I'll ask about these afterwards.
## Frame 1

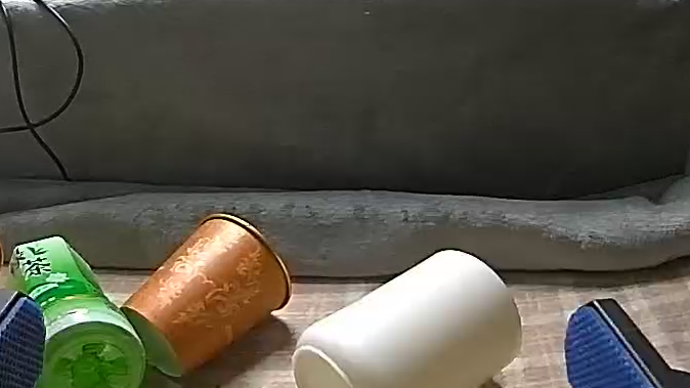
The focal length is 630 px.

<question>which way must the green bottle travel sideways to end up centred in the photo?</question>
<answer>Right</answer>
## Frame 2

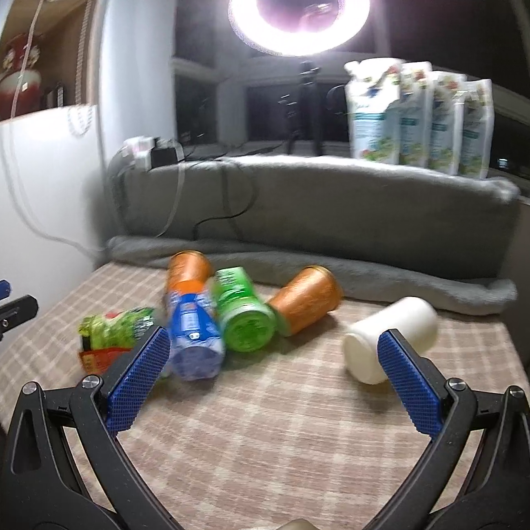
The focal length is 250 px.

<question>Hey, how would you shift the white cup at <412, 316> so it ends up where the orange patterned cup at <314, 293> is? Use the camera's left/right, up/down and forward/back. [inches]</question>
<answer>Left by 3.8 inches, then up by 0.7 inches, then forward by 3.0 inches</answer>
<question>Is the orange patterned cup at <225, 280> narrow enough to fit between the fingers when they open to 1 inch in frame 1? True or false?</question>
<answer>False</answer>
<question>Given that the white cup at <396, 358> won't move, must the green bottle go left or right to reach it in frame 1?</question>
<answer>Right</answer>
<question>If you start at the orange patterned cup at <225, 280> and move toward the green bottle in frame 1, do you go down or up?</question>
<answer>Down</answer>
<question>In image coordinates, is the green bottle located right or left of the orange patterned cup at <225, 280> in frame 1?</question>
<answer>Left</answer>
